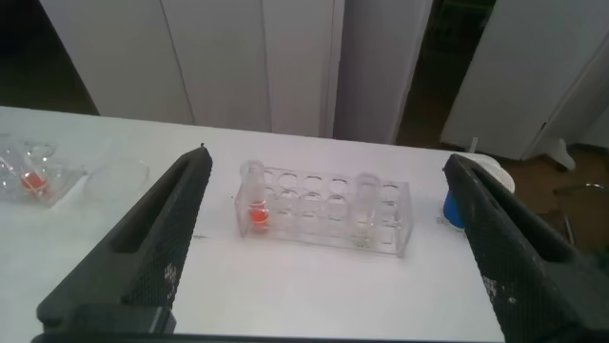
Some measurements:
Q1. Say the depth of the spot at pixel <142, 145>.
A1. 0.593m

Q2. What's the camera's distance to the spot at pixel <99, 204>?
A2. 0.489m

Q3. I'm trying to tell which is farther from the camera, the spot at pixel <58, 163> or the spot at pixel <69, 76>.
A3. the spot at pixel <69, 76>

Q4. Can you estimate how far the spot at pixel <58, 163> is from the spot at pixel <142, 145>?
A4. 0.135m

